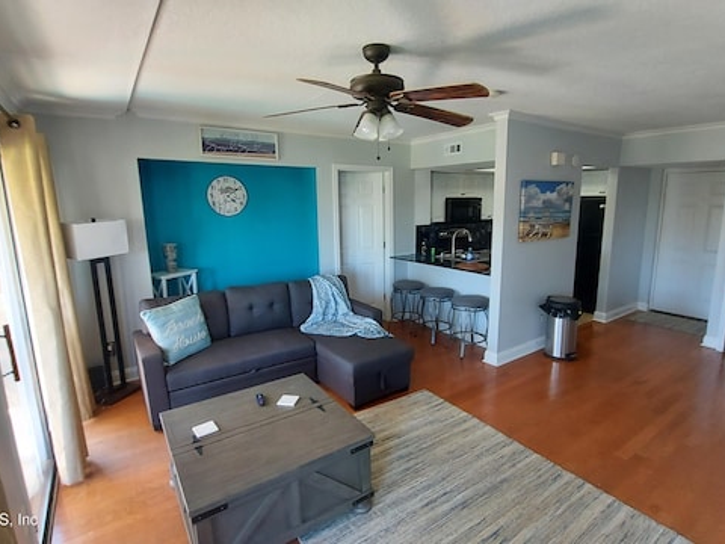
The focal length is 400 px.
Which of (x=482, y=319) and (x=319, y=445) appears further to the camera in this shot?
(x=482, y=319)

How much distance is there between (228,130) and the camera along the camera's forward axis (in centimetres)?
392

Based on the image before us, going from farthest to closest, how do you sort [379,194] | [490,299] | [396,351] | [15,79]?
[379,194]
[490,299]
[396,351]
[15,79]

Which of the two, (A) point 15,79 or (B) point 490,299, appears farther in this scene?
(B) point 490,299

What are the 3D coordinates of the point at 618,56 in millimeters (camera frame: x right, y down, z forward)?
(1369, -1148, 2073)

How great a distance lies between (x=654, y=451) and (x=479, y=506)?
4.56ft

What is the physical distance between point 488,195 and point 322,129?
11.4 feet

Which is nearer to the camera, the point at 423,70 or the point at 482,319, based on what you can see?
the point at 423,70

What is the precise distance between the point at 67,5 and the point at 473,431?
10.4ft

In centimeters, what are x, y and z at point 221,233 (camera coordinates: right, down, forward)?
(-145, -40, 420)

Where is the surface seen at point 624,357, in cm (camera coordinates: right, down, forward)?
(277, 90, 410)

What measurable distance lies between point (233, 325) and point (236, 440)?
1.78 m

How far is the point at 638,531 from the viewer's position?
1.98 metres

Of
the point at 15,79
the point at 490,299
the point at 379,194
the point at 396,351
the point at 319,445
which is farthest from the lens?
the point at 379,194

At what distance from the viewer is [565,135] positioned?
4031 mm

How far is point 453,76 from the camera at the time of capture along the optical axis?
94.6 inches

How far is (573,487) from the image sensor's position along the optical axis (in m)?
2.29

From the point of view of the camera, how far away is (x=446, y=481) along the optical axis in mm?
2379

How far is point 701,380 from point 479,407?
7.33 feet

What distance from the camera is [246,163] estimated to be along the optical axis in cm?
413

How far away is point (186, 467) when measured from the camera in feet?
6.29

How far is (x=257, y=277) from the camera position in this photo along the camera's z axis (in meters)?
4.47

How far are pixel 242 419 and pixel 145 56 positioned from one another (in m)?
2.02
